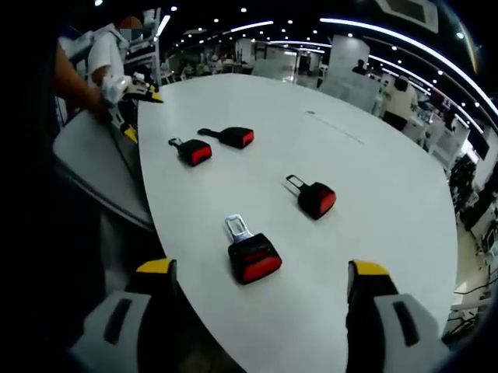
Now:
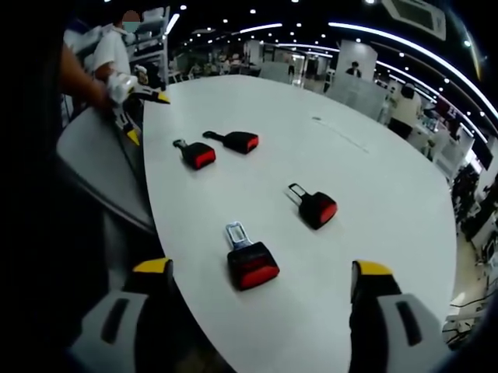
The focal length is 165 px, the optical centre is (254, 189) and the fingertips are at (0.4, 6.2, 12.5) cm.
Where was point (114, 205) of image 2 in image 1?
[112, 204]
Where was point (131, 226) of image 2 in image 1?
[129, 224]
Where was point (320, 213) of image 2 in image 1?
[319, 203]
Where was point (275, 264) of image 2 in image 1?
[277, 255]
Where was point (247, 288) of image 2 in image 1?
[249, 281]
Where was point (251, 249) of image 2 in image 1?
[252, 241]
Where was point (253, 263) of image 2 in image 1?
[254, 256]
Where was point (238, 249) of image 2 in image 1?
[238, 241]
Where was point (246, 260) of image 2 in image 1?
[247, 253]
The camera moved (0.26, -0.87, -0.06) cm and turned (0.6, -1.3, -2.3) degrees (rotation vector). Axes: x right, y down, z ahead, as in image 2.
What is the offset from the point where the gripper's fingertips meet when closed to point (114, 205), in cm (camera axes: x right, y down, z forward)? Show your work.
In image 1: (112, 204)
Lens distortion: too large to triangulate
Depth ≈ 16.4 cm
Right of the camera ≈ -19.1 cm
Down from the camera ≈ 2.1 cm
From the fingertips = (right, down, depth) − fingertips = (-19.1, 2.1, 16.4) − (0.4, 6.2, 12.5) = (-19.5, -4.1, 3.9) cm
Between the fingers? no
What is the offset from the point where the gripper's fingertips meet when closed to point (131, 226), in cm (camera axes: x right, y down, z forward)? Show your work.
In image 1: (129, 224)
Lens distortion: too large to triangulate
Depth ≈ 19.8 cm
Right of the camera ≈ -18.9 cm
Down from the camera ≈ 5.7 cm
From the fingertips = (right, down, depth) − fingertips = (-18.9, 5.7, 19.8) − (0.4, 6.2, 12.5) = (-19.3, -0.5, 7.3) cm
Between the fingers? no
